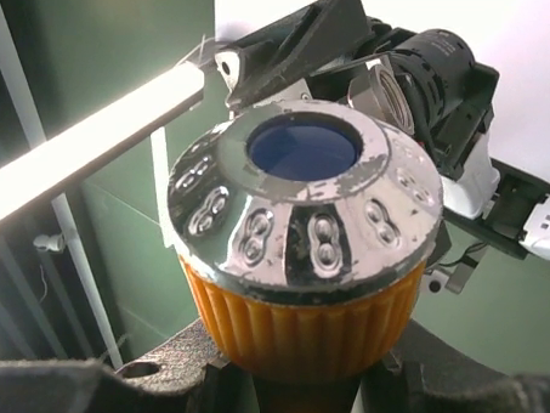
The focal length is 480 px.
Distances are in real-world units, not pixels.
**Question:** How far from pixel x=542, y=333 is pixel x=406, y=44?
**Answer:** 934 mm

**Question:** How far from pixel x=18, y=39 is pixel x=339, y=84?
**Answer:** 1625 mm

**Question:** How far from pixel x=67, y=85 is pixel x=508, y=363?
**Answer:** 1520 mm

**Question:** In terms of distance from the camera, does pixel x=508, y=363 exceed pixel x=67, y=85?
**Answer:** no

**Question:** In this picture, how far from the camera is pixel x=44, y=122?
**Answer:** 1801 mm

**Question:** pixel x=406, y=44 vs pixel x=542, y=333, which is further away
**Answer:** pixel x=542, y=333

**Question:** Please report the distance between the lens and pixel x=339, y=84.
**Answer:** 254 mm

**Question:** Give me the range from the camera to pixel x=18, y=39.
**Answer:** 1568 mm

